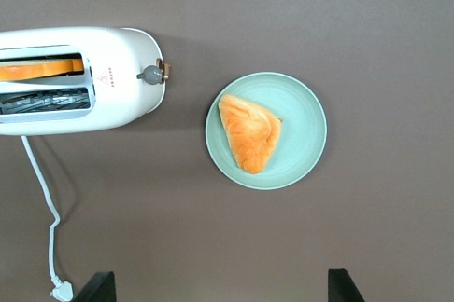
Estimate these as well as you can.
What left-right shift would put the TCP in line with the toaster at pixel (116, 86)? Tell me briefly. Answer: Should be 153 mm to the left.
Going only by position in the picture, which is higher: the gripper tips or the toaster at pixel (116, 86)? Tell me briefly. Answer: The toaster at pixel (116, 86) is higher in the picture.
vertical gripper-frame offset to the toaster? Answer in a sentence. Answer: Shift 86 mm up to line up.
